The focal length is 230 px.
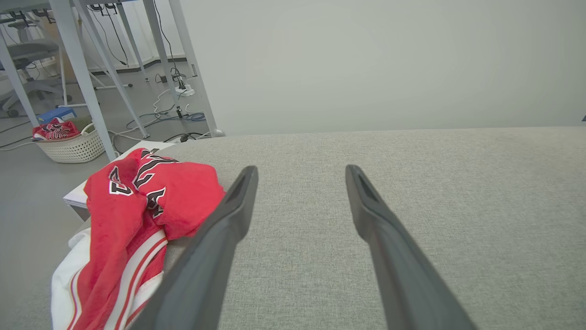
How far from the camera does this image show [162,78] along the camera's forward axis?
2.22 meters

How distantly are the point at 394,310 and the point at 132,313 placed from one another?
0.815 feet

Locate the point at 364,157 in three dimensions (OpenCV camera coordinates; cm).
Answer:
(11.9, 0.1, 37.2)

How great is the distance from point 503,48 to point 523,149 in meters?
0.34

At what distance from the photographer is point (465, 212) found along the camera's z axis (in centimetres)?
26.6

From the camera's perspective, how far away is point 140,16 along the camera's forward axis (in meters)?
2.56

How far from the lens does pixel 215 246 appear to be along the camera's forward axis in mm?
67

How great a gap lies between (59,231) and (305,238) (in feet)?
3.35

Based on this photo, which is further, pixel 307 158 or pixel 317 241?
pixel 307 158

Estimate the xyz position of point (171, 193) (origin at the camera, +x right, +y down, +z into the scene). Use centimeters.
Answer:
(-13.3, 4.0, 24.4)

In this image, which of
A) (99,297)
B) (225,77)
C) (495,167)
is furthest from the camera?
(225,77)

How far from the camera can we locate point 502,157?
1.145ft

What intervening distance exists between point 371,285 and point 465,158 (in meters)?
0.27

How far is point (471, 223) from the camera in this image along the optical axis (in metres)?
0.25

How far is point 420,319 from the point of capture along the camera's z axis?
0.05 meters

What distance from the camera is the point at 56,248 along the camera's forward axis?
71.5cm

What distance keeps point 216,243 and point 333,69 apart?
2.030 feet

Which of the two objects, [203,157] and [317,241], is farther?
[203,157]

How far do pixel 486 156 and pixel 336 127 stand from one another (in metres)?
0.41

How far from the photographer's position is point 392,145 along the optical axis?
399 millimetres

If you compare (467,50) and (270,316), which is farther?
(467,50)

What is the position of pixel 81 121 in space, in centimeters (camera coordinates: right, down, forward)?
(-114.0, -19.1, 116.3)

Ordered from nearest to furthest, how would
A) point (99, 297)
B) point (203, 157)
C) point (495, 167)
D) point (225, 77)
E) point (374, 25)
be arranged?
point (99, 297) → point (495, 167) → point (203, 157) → point (374, 25) → point (225, 77)
